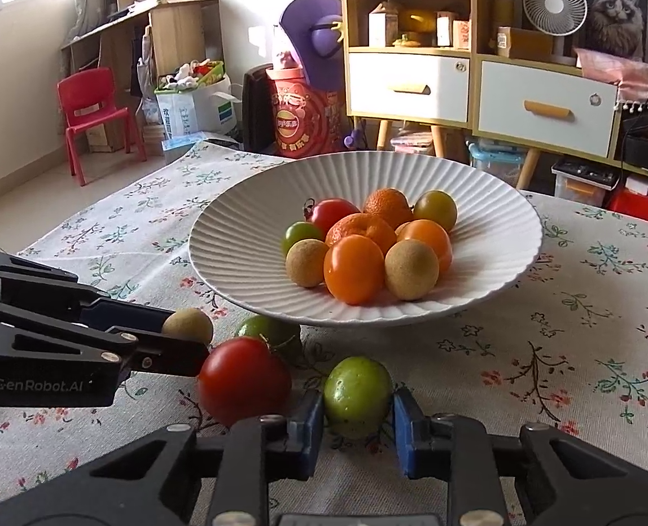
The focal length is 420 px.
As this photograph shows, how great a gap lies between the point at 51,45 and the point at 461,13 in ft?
7.263

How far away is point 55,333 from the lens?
0.426 feet

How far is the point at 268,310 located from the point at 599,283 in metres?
0.215

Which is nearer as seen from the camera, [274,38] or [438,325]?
[438,325]

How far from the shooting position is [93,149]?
2149 millimetres

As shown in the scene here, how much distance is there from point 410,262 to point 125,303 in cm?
14.1

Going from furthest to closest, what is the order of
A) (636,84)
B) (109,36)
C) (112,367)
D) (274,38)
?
(109,36), (274,38), (636,84), (112,367)

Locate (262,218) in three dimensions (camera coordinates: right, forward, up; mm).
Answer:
(-43, 291, 32)

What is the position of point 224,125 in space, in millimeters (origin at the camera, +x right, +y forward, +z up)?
(-414, 1642, 572)

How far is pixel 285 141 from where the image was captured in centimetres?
145.7

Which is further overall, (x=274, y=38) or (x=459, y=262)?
(x=274, y=38)

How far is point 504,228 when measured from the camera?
0.238 metres

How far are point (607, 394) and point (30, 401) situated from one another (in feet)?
0.779

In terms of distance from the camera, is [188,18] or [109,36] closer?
[188,18]

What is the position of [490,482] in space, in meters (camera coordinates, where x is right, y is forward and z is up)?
(0.029, 0.062, -0.038)

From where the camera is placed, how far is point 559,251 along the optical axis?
0.274 meters

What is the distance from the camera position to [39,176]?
77.95 inches

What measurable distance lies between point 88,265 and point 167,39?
166.0cm

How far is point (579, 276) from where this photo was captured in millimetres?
246

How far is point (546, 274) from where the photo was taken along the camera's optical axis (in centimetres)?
25.3

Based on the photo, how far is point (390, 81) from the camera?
44.27 inches

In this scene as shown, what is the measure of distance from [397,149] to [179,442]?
1.274 metres

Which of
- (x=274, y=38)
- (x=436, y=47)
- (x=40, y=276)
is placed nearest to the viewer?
(x=40, y=276)
